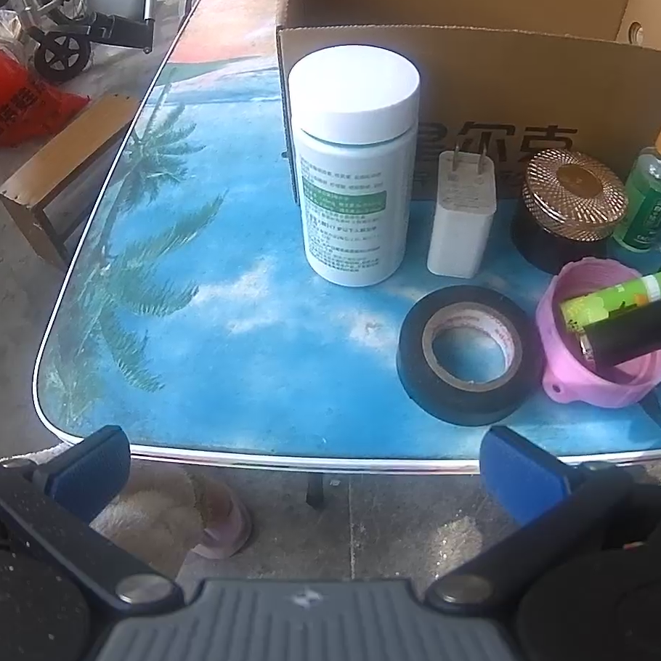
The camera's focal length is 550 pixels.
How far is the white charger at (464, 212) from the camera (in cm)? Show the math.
True size: about 2.8 cm
Endpoints: (434, 209), (493, 216)
Size in pixels = sqrt((493 - 434)^2 + (216 - 209)^2) = 59 px
Distance = focal length * true size / size in pixels = 550 * 2.8 / 59 = 26.1 cm
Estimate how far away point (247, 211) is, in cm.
32.7
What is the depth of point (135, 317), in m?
0.288
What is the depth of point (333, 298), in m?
0.286
